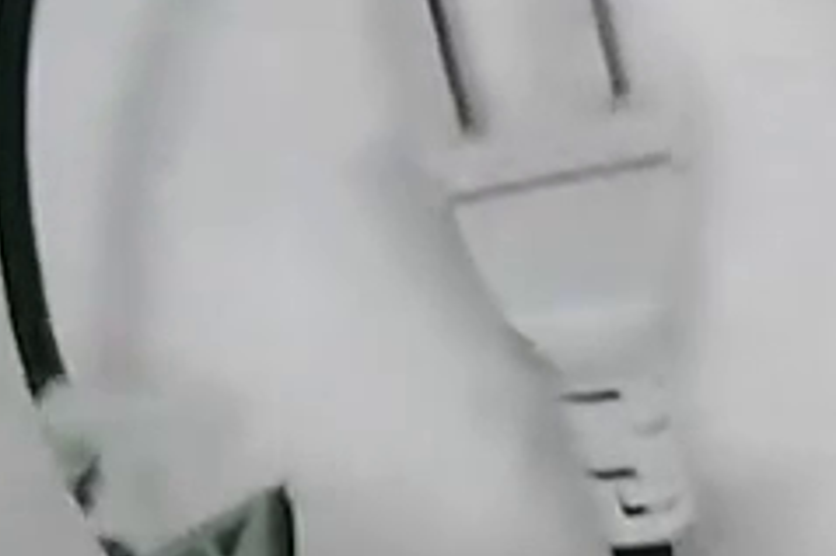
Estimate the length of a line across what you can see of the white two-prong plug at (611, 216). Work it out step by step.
Actual size ≈ 1.9 cm
Opposite edges: (481, 272), (686, 184)
Size in pixels = √((686 − 481)² + (272 − 184)²) = 223 px
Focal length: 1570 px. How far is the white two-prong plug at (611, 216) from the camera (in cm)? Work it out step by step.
Depth = focal length × actual size ÷ size in pixels = 1570 × 1.9 ÷ 223 = 13.4 cm
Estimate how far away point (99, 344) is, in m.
0.153
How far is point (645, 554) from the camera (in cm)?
13.8
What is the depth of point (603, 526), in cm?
14.0
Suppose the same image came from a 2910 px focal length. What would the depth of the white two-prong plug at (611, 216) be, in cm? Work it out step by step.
Depth = focal length × actual size ÷ size in pixels = 2910 × 1.9 ÷ 223 = 24.8 cm
